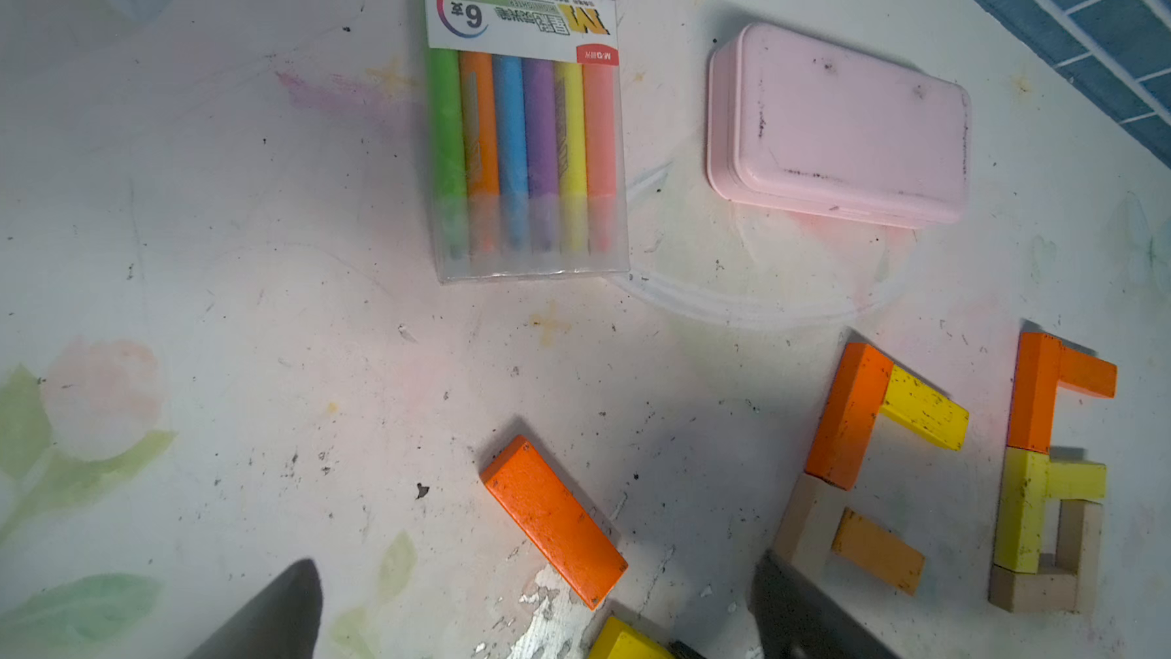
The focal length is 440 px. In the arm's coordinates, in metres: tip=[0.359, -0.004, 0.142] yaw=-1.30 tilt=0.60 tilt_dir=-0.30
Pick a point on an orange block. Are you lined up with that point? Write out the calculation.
Orange block: at (543, 506)
Spot straight below the gripper: (446, 430)
Error right in the image ≈ 0.046 m
Error up in the image ≈ -0.036 m
Image right, in the arm's axes = (cos(yaw), sin(yaw)) = (cos(-1.30), sin(-1.30)) = (0.267, -0.964)
Image up, in the arm's axes = (-sin(yaw), cos(yaw)) = (0.964, 0.267)
Move = error right × image right + error up × image up = 0.046 × (0.267, -0.964) + (-0.036) × (0.964, 0.267) = (-0.022, -0.054) m
Goal = tip + move = (0.359, -0.004) + (-0.022, -0.054) = (0.337, -0.058) m
Length of the move = √((-0.022)² + (-0.054)²) = 0.058 m
Lined up (within 0.02 m)? 0.058 ≥ 0.02, so no
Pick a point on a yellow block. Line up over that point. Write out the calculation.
Yellow block: at (913, 403)
Spot straight below the gripper: (446, 430)
Error right in the image ≈ 0.316 m
Error up in the image ≈ -0.004 m
Image right, in the arm's axes = (cos(yaw), sin(yaw)) = (cos(-1.30), sin(-1.30)) = (0.267, -0.964)
Image up, in the arm's axes = (-sin(yaw), cos(yaw)) = (0.964, 0.267)
Move = error right × image right + error up × image up = 0.316 × (0.267, -0.964) + (-0.004) × (0.964, 0.267) = (0.081, -0.306) m
Goal = tip + move = (0.359, -0.004) + (0.081, -0.306) = (0.440, -0.310) m
Length of the move = √(0.081² + (-0.306)²) = 0.317 m
Lined up to begin with (within 0.02 m)? 0.317 ≥ 0.02, so no
